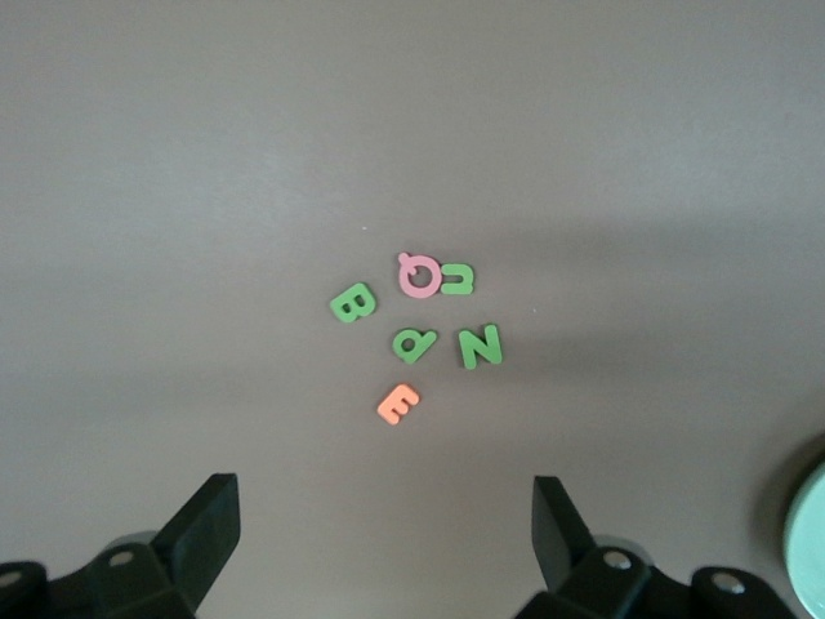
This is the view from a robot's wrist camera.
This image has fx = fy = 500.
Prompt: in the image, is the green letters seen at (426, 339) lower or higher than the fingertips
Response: higher

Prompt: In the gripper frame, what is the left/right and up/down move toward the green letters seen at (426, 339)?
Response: 0.017 metres right, 0.023 metres up

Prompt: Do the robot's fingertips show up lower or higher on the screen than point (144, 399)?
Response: lower

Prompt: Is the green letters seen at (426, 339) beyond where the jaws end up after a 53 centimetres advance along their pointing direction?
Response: nope

